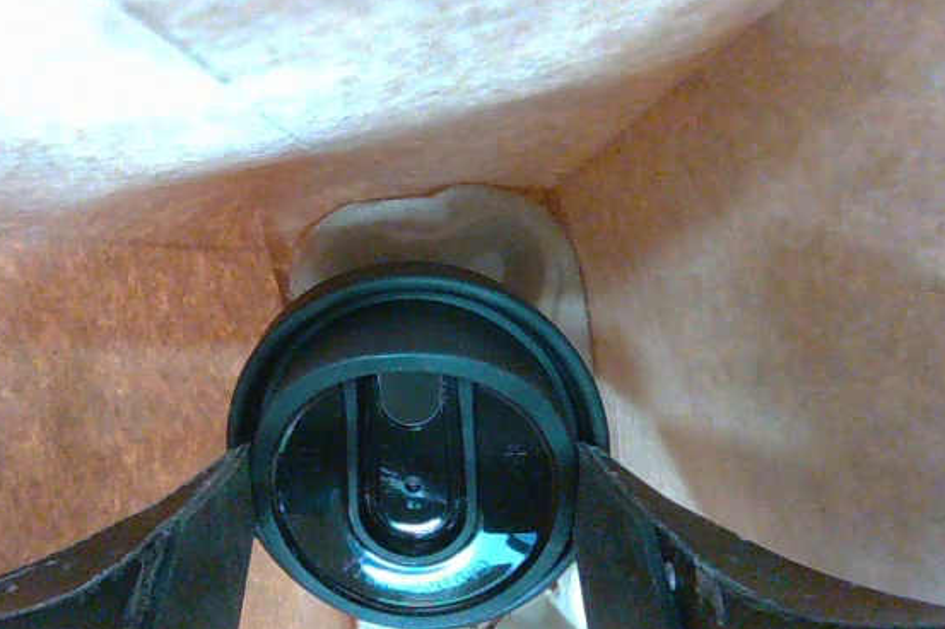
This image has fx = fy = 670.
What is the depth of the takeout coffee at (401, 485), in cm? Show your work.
True size ≈ 8.2 cm
Endpoints: (360, 621), (466, 272)
Size in the image = √((466 − 360)² + (621 − 272)²) = 365 px
Distance = focal length × true size ÷ size in the image = 670 × 8.2 ÷ 365 = 15.1 cm
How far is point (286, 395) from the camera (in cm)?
13.4
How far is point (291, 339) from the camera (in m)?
0.145
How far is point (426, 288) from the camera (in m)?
0.143
